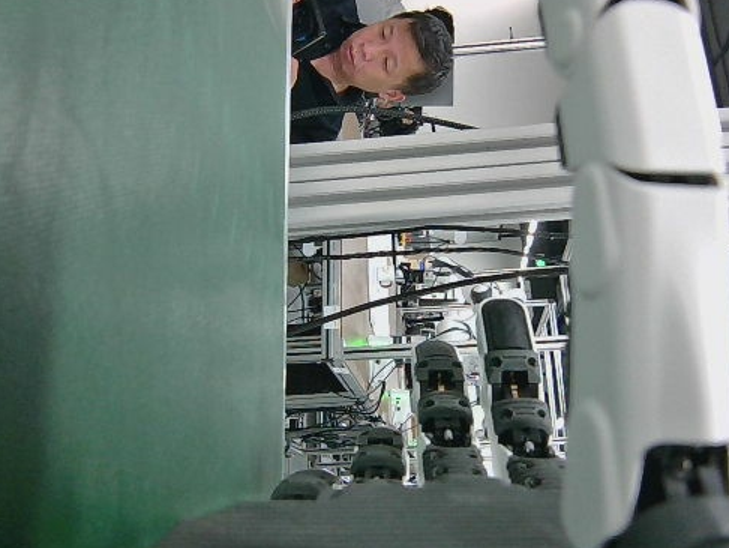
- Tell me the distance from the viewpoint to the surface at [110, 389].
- 5.4 inches
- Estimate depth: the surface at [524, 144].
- 18.9 inches
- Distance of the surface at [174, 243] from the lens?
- 7.3 inches
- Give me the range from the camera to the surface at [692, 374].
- 2.5 inches
